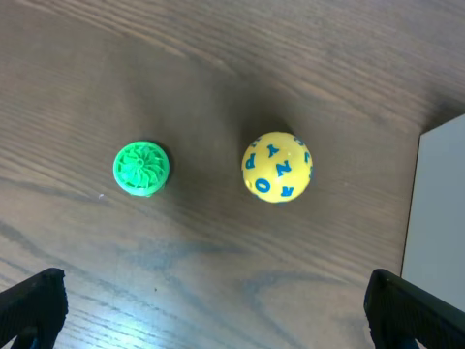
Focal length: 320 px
Q1. To widen the gap between the green ridged toy at pixel (x=141, y=166) and the yellow ball at pixel (x=277, y=163) by moving only the green ridged toy at pixel (x=141, y=166), should it be shoved right or left in the image?
A1. left

Q2. A gripper sweeps horizontally across the image from the left edge to the right edge. Which does it pass first, the green ridged toy at pixel (x=141, y=166) or the yellow ball at pixel (x=277, y=163)?
A2. the green ridged toy

